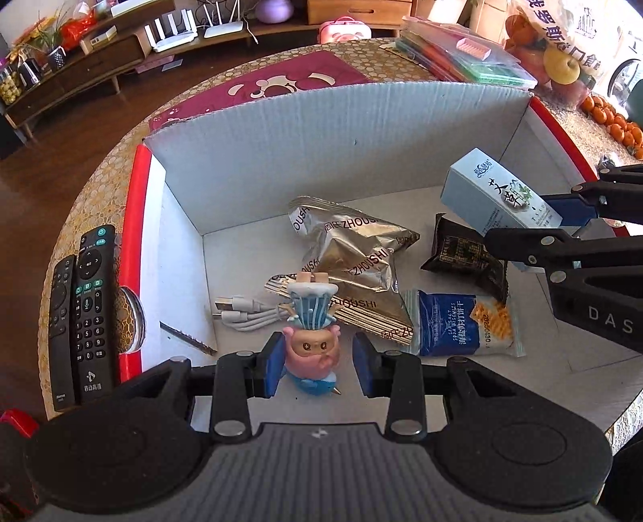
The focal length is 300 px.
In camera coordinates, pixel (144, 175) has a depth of 138mm.
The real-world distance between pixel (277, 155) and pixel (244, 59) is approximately 1466mm.
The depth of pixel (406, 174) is 229mm.
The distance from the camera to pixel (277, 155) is 185mm.
